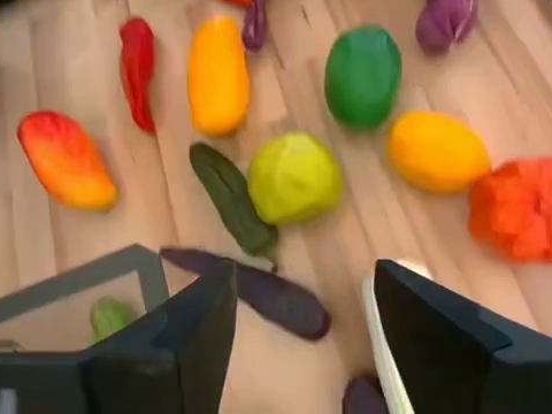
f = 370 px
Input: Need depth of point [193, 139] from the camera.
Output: Around 37.7 cm.
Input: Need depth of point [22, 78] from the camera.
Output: Around 45.6 cm.
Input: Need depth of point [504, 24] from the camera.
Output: Around 33.0 cm.
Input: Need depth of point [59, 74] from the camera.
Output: Around 44.3 cm.
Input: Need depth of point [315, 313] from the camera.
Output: Around 28.6 cm.
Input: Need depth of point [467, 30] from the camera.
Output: Around 30.9 cm.
